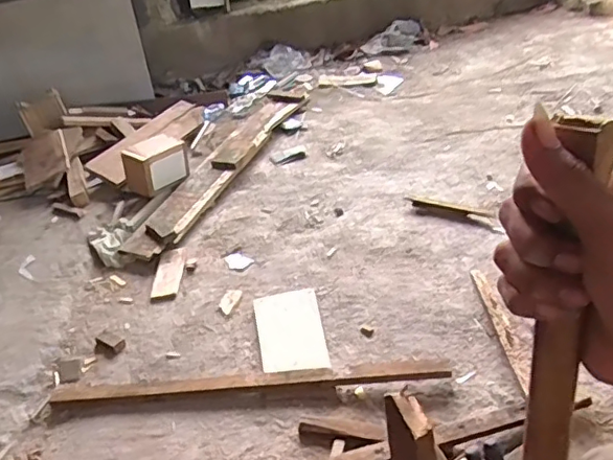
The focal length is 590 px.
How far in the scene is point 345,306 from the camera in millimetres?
1285

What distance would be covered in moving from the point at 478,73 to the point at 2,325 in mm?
1662

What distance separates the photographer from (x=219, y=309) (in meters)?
1.33

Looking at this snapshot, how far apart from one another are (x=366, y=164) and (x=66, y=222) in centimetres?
87.1

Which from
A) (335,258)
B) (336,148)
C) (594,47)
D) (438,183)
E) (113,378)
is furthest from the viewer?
(594,47)

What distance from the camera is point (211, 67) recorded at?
2.36 m

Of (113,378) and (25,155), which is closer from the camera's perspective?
(113,378)

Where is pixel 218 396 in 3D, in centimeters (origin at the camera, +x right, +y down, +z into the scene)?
(-16.6, 31.3, 111.4)

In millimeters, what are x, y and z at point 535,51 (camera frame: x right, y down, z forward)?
(819, -639, 2132)

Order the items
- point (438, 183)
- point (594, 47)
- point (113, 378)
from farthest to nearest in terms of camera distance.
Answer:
point (594, 47) → point (438, 183) → point (113, 378)

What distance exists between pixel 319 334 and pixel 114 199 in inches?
35.94

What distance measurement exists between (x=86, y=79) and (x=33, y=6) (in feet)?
0.97

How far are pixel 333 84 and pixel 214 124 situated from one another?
474mm

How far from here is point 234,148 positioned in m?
1.83

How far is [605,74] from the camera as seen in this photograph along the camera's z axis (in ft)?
6.15

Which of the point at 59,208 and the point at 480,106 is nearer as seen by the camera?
the point at 59,208

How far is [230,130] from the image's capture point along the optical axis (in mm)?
2002

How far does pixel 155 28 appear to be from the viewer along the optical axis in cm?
225.0

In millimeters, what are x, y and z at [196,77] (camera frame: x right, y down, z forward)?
(-434, -598, 2337)

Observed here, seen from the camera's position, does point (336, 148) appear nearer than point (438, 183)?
No

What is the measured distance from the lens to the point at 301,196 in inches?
65.51

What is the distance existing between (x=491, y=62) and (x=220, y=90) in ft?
3.34

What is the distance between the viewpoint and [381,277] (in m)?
1.35
